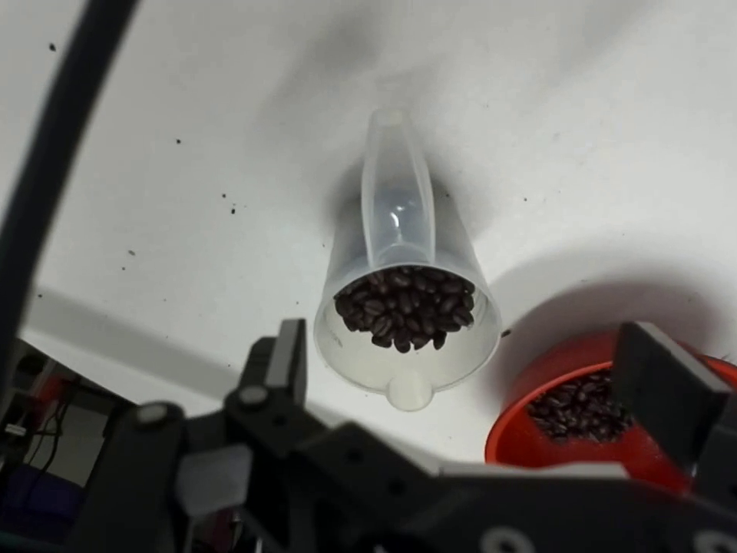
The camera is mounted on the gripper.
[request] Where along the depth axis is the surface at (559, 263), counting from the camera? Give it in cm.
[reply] 33.9cm
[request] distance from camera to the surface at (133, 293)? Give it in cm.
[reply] 34.9cm
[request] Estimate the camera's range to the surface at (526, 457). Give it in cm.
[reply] 41.0cm
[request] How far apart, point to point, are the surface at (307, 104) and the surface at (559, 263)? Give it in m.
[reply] 0.174m
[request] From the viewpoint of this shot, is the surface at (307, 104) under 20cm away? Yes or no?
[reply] no
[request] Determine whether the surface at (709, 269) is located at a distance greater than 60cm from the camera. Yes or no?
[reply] no
